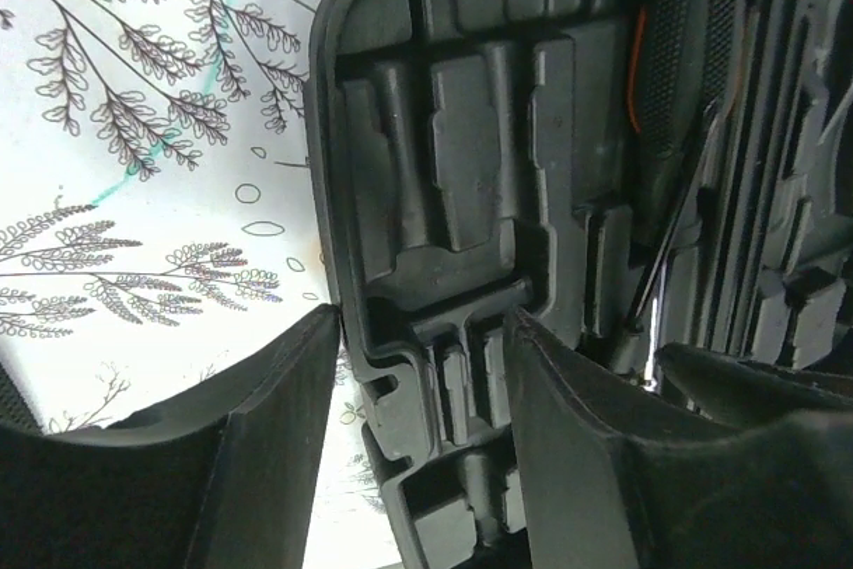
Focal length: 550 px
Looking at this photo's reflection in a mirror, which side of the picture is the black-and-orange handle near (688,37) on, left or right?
left
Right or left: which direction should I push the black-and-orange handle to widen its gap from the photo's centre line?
right
